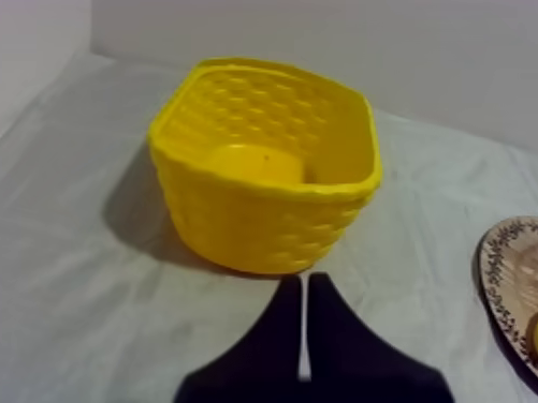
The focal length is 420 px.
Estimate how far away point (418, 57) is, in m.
0.642
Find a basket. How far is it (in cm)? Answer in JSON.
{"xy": [262, 137], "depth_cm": 51.0}
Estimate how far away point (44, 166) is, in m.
0.408
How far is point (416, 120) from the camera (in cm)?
70.9
